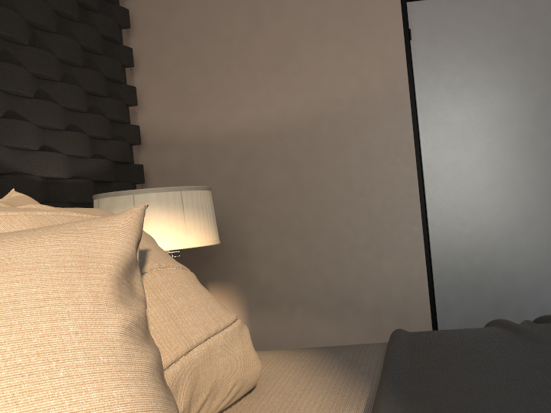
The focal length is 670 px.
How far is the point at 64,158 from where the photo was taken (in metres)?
2.88

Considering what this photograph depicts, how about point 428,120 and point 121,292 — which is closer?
point 121,292

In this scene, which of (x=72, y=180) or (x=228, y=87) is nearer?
(x=72, y=180)

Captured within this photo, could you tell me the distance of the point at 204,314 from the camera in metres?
1.16

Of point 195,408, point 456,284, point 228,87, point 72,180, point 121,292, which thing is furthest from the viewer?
point 228,87

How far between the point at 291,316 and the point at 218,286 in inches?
16.6

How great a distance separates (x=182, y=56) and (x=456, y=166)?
5.15ft

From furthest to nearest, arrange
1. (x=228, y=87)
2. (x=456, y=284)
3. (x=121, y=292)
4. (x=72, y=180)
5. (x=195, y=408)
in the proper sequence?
(x=228, y=87)
(x=456, y=284)
(x=72, y=180)
(x=195, y=408)
(x=121, y=292)

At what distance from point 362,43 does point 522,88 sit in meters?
0.87

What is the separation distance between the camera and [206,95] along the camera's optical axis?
3.68 metres

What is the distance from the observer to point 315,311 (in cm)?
354

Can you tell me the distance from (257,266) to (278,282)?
14 centimetres

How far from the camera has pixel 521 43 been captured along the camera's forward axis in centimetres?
333

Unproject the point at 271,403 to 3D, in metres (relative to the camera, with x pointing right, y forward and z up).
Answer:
(-0.01, 1.24, -0.36)

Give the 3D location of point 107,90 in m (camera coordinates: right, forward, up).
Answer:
(-0.78, 3.34, 0.55)

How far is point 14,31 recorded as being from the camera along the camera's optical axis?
261 centimetres

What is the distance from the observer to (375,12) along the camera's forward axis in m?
3.46

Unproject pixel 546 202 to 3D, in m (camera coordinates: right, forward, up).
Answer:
(1.39, 3.30, 0.02)

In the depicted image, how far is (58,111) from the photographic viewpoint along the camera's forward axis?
286 cm

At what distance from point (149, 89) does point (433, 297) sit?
6.14 ft

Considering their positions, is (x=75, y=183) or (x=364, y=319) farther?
(x=364, y=319)

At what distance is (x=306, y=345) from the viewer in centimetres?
355

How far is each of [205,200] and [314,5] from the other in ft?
4.77
